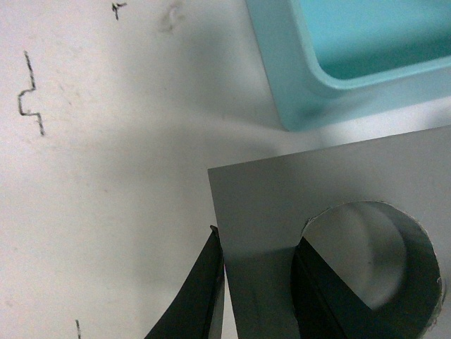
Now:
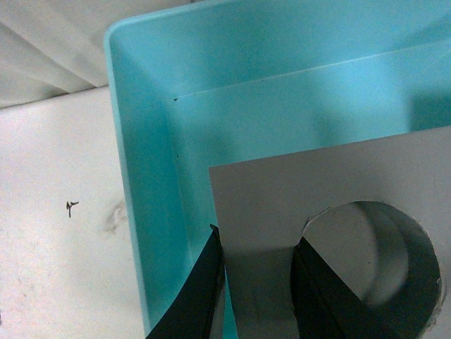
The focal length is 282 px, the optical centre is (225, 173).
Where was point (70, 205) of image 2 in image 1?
[117, 6]
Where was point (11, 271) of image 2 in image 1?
[51, 79]
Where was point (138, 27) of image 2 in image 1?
out of view
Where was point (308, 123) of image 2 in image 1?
out of view
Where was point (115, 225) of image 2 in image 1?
[172, 25]
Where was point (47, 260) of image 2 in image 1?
[93, 65]
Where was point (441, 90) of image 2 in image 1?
out of view
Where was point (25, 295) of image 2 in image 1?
[69, 103]
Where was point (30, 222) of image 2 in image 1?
[70, 26]
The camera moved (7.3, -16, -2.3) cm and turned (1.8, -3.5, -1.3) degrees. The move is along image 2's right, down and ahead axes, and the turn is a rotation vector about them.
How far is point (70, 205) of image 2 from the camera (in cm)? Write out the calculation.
Same point in image 1: (117, 6)
Lens distortion: small
Without the rotation = (117, 6) rotated by (-1.8, 3.5, 1.3) degrees = (142, 19)
Shift in y = 19 - 205 = -186 px
Pixels from centre = 19 - 173 = -154 px
Depth = (focal length * move down - pixels from centre * move ahead) / shift = (282 * (-16) - (-154) * (-2.3)) / (-186) = (-4512 - 354.2) / (-186) = -4866.2 / (-186) = 26.2 cm
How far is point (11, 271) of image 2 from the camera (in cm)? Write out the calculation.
Same point in image 1: (51, 79)
Lens distortion: small
Without the rotation = (51, 79) rotated by (-1.8, 3.5, 1.3) degrees = (77, 88)
Shift in y = 88 - 271 = -183 px
Pixels from centre = 88 - 173 = -85 px
Depth = (focal length * move down - pixels from centre * move ahead) / shift = (282 * (-16) - (-85) * (-2.3)) / (-183) = (-4512 - 195.5) / (-183) = -4707.5 / (-183) = 25.7 cm
